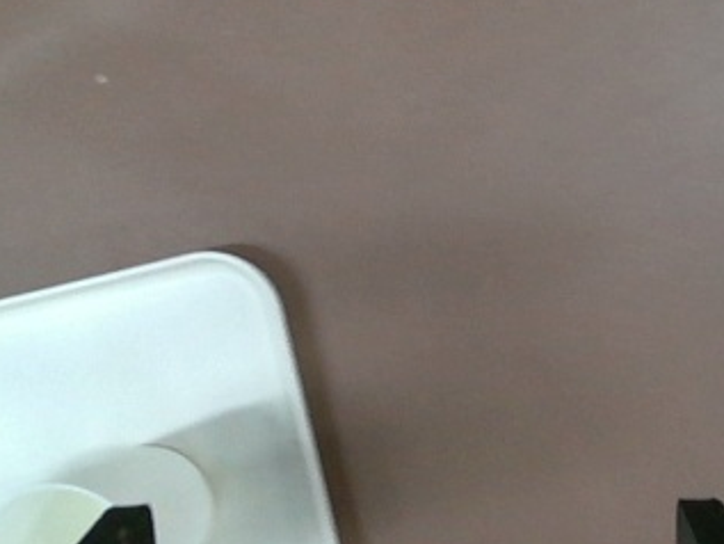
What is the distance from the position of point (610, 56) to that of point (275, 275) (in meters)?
0.179

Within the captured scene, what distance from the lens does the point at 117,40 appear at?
0.418 metres

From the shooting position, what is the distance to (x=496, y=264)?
0.388 m

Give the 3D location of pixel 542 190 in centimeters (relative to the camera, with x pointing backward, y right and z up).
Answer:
(-38.0, 7.9, 3.6)

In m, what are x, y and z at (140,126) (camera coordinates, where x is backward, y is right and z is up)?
(-0.419, -0.101, 0.068)

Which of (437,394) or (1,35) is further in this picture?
(1,35)

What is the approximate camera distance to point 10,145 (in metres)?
0.435

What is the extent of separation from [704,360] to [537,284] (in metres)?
0.079

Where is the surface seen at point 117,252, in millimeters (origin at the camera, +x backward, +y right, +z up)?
(-428, -112, 10)

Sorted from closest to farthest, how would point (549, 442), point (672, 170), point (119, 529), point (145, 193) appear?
point (119, 529) → point (672, 170) → point (549, 442) → point (145, 193)

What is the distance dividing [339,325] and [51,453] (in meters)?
0.153

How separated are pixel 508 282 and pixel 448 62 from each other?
0.100 metres

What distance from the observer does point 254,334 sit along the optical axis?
1.352 ft

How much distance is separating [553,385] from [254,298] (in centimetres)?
13.9

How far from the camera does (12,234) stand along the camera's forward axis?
1.442 feet

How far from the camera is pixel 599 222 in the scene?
0.376m

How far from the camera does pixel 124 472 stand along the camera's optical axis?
435 millimetres

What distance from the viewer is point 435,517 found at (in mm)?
406

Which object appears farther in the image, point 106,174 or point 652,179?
point 106,174

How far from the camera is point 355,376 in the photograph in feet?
1.339

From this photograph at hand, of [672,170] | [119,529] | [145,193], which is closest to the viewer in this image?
[119,529]

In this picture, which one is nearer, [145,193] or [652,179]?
[652,179]

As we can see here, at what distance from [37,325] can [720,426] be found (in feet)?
1.033
